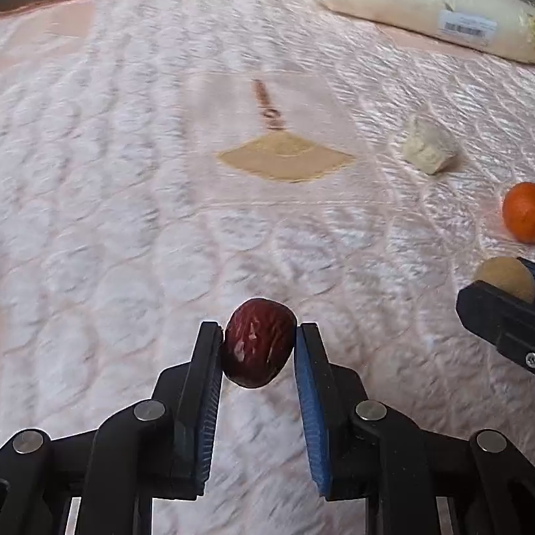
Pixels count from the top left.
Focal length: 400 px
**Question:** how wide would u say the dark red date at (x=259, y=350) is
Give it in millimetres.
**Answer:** 21 mm

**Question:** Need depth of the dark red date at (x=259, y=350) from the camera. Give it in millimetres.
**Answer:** 112 mm

